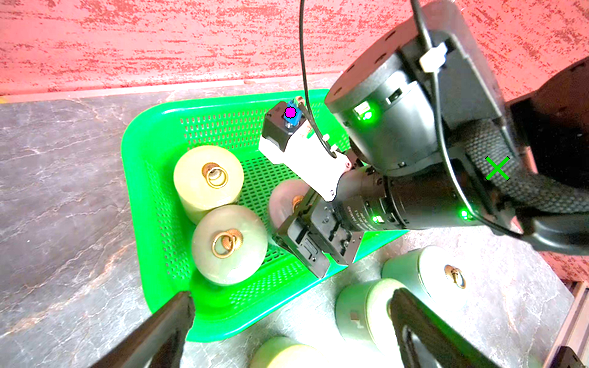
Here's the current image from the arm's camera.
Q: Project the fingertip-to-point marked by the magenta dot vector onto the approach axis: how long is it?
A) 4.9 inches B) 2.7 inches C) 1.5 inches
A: A
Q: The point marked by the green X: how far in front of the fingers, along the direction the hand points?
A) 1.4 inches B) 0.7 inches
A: A
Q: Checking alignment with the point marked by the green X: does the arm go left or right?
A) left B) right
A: B
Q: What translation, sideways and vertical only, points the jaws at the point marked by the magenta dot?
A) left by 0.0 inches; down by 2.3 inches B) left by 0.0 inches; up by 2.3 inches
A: B
